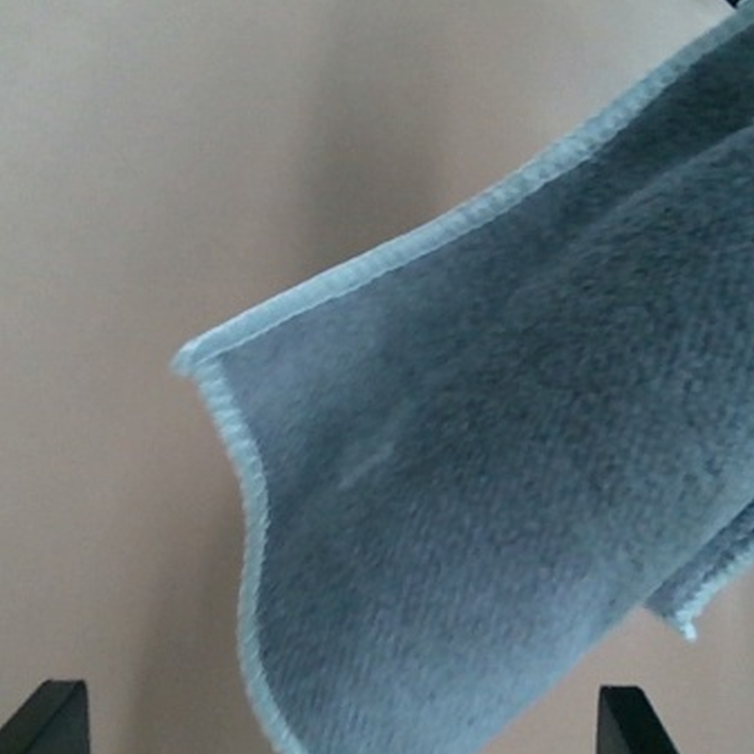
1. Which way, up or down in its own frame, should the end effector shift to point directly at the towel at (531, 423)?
up
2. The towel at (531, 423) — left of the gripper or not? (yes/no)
no
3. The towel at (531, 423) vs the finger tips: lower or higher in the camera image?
higher
